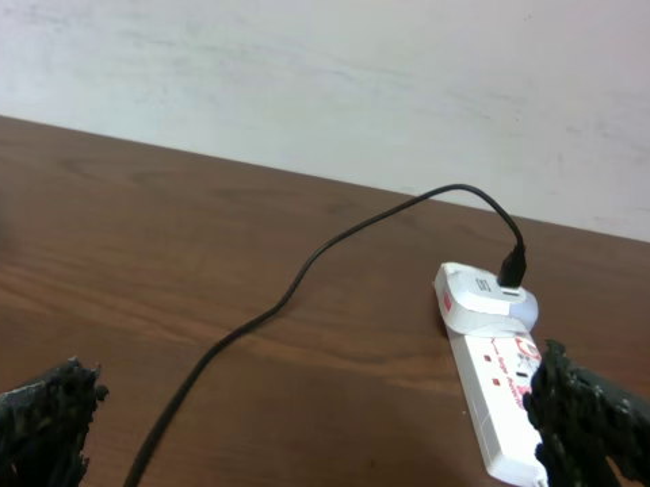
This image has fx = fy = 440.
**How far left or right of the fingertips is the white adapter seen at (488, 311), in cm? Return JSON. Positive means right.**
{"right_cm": 13.8}

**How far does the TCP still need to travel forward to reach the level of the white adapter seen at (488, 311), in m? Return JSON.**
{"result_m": 0.206}

